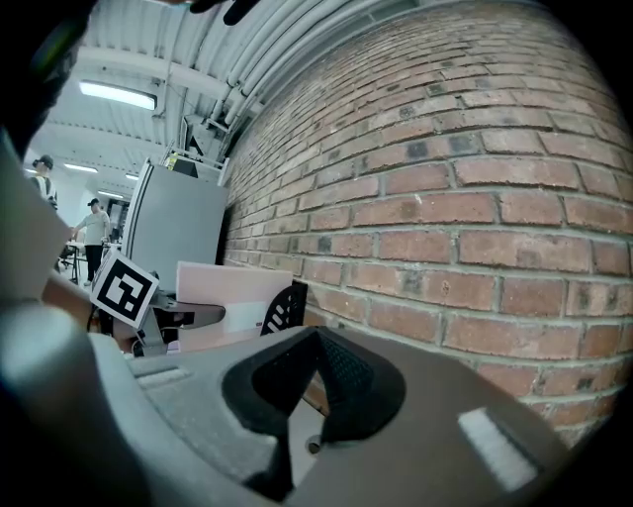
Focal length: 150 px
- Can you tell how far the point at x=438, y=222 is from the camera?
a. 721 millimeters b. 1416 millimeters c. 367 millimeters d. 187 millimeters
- d. 187 millimeters
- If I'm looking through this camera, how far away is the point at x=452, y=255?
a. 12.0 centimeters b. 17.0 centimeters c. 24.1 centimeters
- b. 17.0 centimeters
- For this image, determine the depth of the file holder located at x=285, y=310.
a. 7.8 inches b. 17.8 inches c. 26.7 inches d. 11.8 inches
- d. 11.8 inches
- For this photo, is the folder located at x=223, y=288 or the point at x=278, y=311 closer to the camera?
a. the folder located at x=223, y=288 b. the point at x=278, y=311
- a. the folder located at x=223, y=288
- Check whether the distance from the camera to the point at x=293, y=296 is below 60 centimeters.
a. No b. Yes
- b. Yes
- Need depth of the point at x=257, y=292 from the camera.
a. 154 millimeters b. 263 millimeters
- b. 263 millimeters
